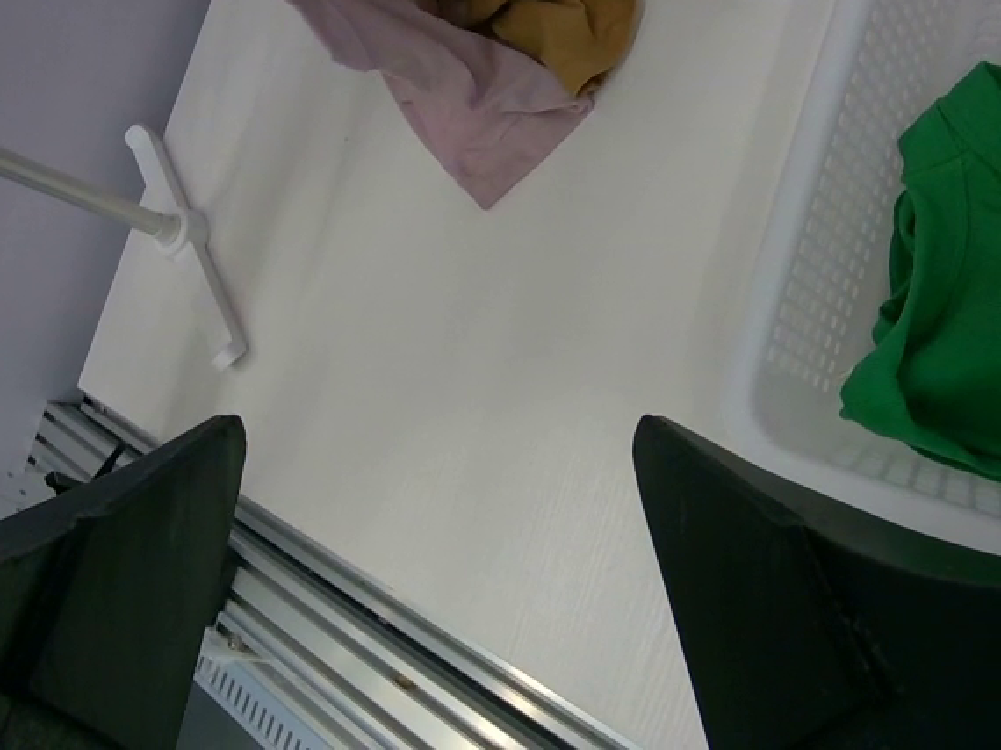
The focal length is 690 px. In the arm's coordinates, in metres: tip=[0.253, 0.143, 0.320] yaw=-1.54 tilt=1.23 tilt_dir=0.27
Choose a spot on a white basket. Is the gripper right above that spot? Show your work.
White basket: at (917, 16)
Where the gripper would land: (739, 496)
Offset right in the picture ≈ 0.126 m
Offset up in the picture ≈ 0.226 m
Picture right, in the arm's axes = (cos(yaw), sin(yaw)) = (cos(-1.54), sin(-1.54)) = (0.031, -1.000)
Picture up, in the arm's axes = (-sin(yaw), cos(yaw)) = (1.000, 0.031)
Move = offset right × picture right + offset up × picture up = 0.126 × (0.031, -1.000) + 0.226 × (1.000, 0.031) = (0.230, -0.119) m
Target = tip + move = (0.253, 0.143) + (0.230, -0.119) = (0.483, 0.024) m
Distance to move = √(0.230² + (-0.119)²) = 0.259 m
Lined up (within 0.02 m)? 0.259 ≥ 0.02, so no
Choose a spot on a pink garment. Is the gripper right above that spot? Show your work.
Pink garment: at (487, 109)
Where the gripper would land: (739, 496)
Offset right in the picture ≈ -0.135 m
Offset up in the picture ≈ 0.285 m
Picture right, in the arm's axes = (cos(yaw), sin(yaw)) = (cos(-1.54), sin(-1.54)) = (0.031, -1.000)
Picture up, in the arm's axes = (-sin(yaw), cos(yaw)) = (1.000, 0.031)
Move = offset right × picture right + offset up × picture up = -0.135 × (0.031, -1.000) + 0.285 × (1.000, 0.031) = (0.281, 0.144) m
Target = tip + move = (0.253, 0.143) + (0.281, 0.144) = (0.534, 0.287) m
Distance to move = √(0.281² + 0.144²) = 0.316 m
Lined up (within 0.02 m)? 0.316 ≥ 0.02, so no
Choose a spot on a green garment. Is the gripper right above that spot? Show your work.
Green garment: at (924, 390)
Where the gripper would land: (739, 496)
Offset right in the picture ≈ 0.096 m
Offset up in the picture ≈ 0.038 m
Picture right, in the arm's axes = (cos(yaw), sin(yaw)) = (cos(-1.54), sin(-1.54)) = (0.031, -1.000)
Picture up, in the arm's axes = (-sin(yaw), cos(yaw)) = (1.000, 0.031)
Move = offset right × picture right + offset up × picture up = 0.096 × (0.031, -1.000) + 0.038 × (1.000, 0.031) = (0.041, -0.095) m
Target = tip + move = (0.253, 0.143) + (0.041, -0.095) = (0.294, 0.048) m
Distance to move = √(0.041² + (-0.095)²) = 0.103 m
Lined up (within 0.02 m)? 0.103 ≥ 0.02, so no
